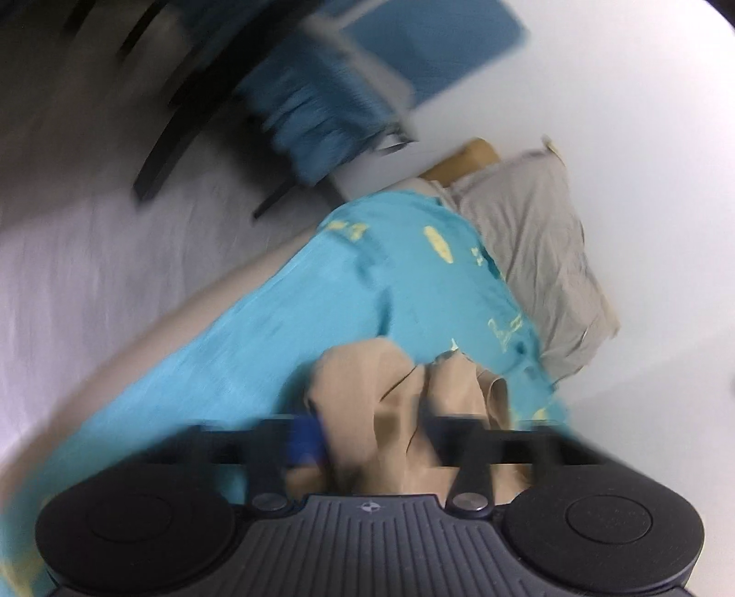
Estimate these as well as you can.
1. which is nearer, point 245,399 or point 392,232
point 245,399
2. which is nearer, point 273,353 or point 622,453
point 273,353
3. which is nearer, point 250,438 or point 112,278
point 250,438
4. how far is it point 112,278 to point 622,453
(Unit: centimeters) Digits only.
151.0
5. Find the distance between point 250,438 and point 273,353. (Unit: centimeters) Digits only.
9.6
